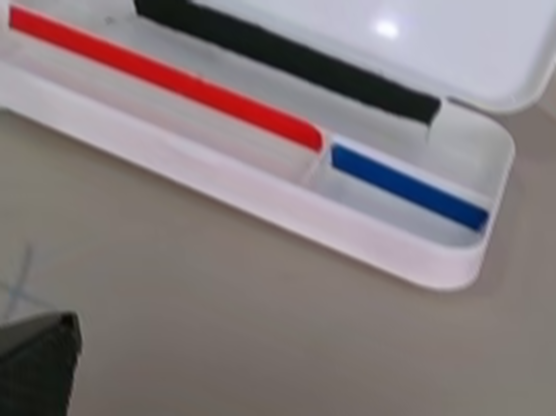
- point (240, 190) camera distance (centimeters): 26.1
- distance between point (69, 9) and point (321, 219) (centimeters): 14.8
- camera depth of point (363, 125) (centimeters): 31.7
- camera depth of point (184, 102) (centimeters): 29.9
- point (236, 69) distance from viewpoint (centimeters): 32.6
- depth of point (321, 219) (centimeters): 25.5
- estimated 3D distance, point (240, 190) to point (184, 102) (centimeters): 5.5
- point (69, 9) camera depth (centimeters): 33.2
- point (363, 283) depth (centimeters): 26.4
